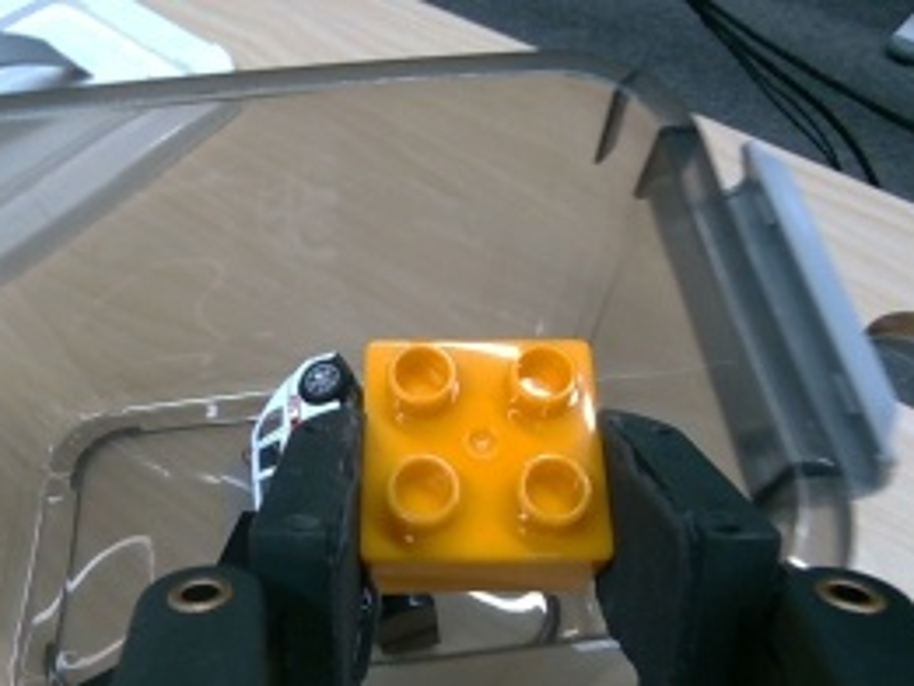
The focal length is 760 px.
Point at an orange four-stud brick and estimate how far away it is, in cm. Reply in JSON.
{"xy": [481, 460], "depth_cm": 9.7}
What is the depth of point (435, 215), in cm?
23.9
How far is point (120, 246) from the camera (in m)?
0.238
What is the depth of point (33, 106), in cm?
19.8
